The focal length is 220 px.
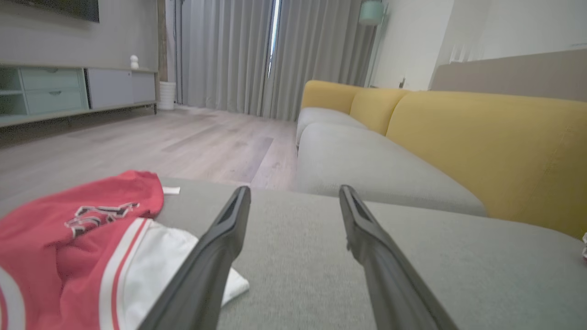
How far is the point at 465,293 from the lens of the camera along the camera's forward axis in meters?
0.253

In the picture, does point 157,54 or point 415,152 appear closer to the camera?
point 415,152

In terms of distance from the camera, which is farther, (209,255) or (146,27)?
(146,27)

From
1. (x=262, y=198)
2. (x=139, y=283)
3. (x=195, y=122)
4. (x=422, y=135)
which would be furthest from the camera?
(x=195, y=122)

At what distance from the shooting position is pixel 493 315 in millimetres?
229

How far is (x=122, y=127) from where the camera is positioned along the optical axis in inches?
77.92

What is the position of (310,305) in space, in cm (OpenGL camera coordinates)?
(1.6, -12.8, -21.7)

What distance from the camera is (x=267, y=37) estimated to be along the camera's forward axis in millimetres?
3272

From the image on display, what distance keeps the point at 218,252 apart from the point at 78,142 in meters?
2.068

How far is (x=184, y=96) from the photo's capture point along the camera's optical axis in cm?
357.5

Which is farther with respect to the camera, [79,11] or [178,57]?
[178,57]

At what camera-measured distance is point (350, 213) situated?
0.292 ft

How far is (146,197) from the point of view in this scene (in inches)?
13.36

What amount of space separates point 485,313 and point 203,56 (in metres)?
4.022

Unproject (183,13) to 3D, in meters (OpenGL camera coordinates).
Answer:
(-1.600, 2.355, -3.160)

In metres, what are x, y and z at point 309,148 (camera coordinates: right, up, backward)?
(0.073, 0.121, -1.011)

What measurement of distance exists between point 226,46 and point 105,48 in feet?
5.271

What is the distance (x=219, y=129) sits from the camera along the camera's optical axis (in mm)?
2409

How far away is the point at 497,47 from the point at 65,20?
3269mm

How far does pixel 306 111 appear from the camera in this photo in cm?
232.4

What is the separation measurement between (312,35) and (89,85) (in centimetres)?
279.0

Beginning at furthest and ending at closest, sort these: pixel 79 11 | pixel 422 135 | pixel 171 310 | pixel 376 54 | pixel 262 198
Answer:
1. pixel 376 54
2. pixel 79 11
3. pixel 422 135
4. pixel 262 198
5. pixel 171 310

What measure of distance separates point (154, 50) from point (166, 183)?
3.340 m
